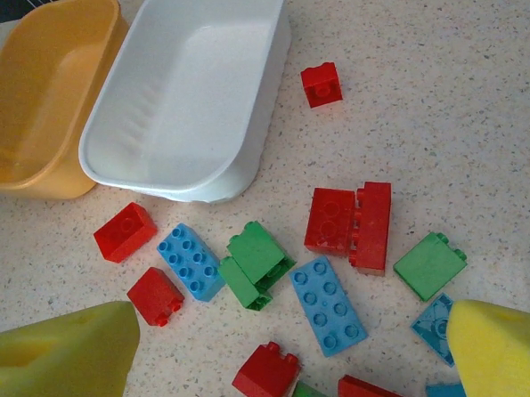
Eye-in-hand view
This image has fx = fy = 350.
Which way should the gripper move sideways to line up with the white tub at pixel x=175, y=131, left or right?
left

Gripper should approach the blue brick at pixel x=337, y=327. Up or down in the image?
down

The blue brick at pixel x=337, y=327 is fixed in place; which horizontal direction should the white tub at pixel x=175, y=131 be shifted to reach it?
right

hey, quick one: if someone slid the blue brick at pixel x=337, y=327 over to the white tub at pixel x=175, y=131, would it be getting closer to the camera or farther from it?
farther

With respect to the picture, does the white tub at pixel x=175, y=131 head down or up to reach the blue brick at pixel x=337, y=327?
down

